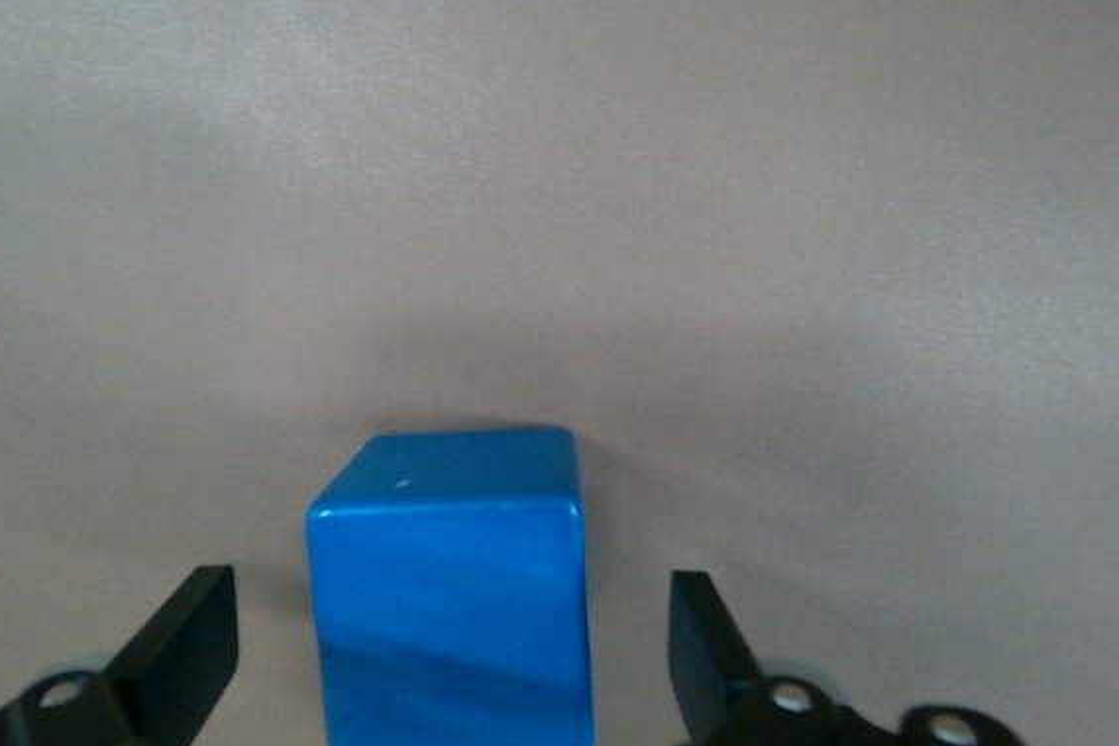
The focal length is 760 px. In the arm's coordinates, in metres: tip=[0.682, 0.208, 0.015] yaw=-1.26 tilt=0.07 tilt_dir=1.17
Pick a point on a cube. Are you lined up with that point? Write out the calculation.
Cube: pixel (448, 621)
Going straight down, the gripper lands at: (461, 591)
Offset right in the image ≈ 0.002 m
Offset up in the image ≈ 0.011 m (measured parallel to the ground, though from here the point appears below the landing spot)
Image right, in the arm's axes = (cos(yaw), sin(yaw)) = (cos(-1.26), sin(-1.26)) = (0.306, -0.952)
Image up, in the arm's axes = (-sin(yaw), cos(yaw)) = (0.952, 0.306)
Move = offset right × image right + offset up × image up = 0.002 × (0.306, -0.952) + 0.011 × (0.952, 0.306) = (0.011, 0.001) m
Target = tip + move = (0.682, 0.208) + (0.011, 0.001) = (0.693, 0.209) m
Distance to move = √(0.011² + 0.001²) = 0.011 m
Lined up (within 0.02 m)? 0.011 < 0.02, so yes
